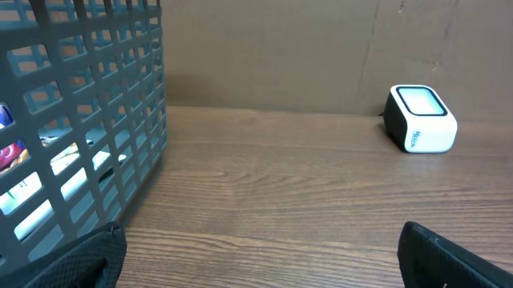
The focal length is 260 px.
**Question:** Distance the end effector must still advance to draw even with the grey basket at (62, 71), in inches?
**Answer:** 3.7 inches from the fingertips.

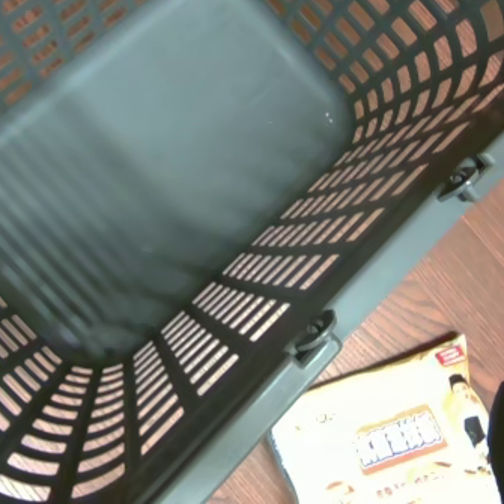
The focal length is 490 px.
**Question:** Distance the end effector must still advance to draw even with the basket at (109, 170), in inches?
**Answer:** 14.1 inches from the fingertips.

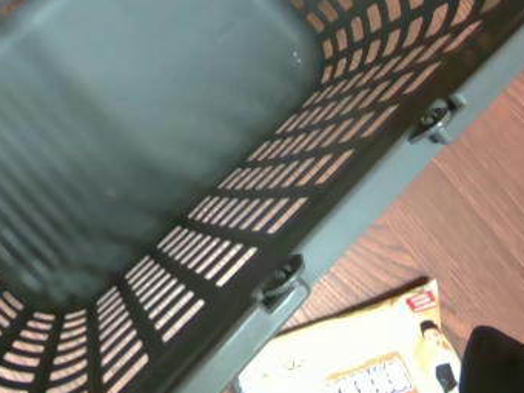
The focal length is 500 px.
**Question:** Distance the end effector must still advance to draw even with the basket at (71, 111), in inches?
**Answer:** 14.1 inches from the fingertips.

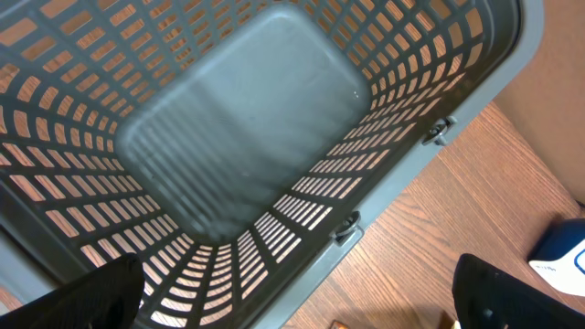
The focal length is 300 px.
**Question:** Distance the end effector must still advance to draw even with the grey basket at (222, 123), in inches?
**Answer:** 14.1 inches from the fingertips.

